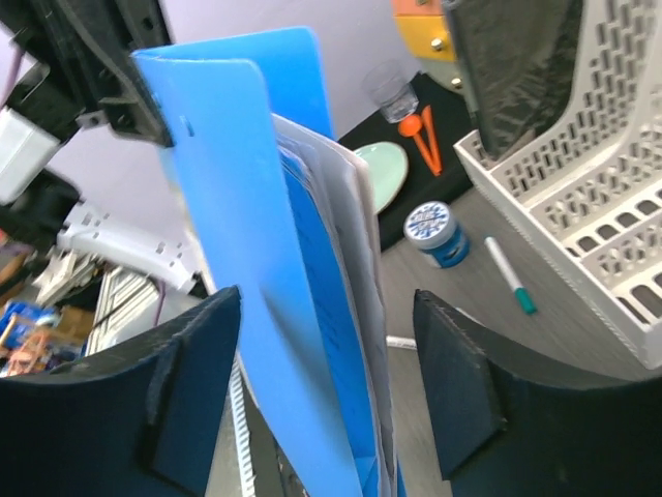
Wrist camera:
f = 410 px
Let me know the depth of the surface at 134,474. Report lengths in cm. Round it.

7 cm.

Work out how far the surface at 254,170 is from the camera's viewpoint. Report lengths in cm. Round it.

12 cm from the camera.

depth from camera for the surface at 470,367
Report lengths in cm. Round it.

Approximately 9 cm.

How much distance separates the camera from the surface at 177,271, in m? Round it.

The camera is 0.60 m from the surface at 177,271.

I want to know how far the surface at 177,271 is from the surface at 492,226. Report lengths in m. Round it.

Close to 0.46 m.

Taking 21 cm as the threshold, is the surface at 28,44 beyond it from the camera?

yes

